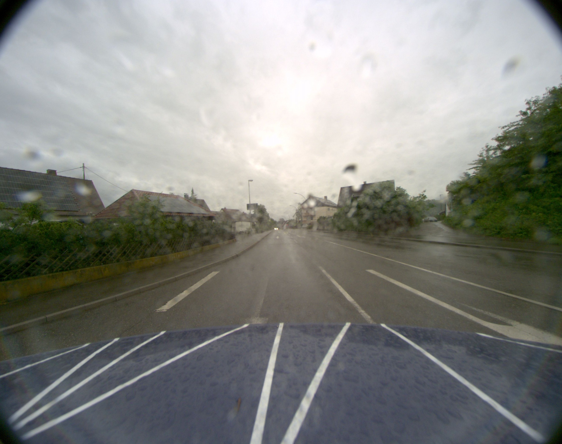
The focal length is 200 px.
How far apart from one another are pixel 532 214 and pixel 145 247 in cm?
1965

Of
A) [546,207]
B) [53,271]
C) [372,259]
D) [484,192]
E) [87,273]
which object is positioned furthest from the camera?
[484,192]

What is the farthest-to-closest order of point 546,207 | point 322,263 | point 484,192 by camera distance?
point 484,192 → point 546,207 → point 322,263

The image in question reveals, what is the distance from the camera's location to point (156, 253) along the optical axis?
7.66 metres

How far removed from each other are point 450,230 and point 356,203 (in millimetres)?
8760

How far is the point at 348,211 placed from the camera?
89.1 feet

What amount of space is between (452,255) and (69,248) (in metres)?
13.9

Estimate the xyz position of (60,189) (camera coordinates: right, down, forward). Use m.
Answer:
(-24.82, -3.90, 22.13)

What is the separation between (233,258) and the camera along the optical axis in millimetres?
9251

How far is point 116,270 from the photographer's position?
247 inches

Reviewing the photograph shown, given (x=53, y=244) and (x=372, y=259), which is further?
(x=372, y=259)

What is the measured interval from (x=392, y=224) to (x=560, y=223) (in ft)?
37.8

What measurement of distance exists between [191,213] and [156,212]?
659 cm

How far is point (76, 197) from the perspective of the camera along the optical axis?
75.2ft

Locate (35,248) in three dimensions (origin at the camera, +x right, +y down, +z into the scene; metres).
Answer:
(-5.93, 0.57, 4.74)

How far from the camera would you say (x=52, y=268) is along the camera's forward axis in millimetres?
5063

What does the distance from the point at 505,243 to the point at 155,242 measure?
58.0 ft

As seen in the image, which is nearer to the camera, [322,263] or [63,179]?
[322,263]

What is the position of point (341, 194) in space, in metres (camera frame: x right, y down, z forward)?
(12.40, -6.27, 41.18)

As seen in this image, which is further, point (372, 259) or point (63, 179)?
point (63, 179)

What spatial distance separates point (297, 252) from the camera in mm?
11315

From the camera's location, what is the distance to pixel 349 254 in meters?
9.92

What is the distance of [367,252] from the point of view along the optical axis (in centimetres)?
1037
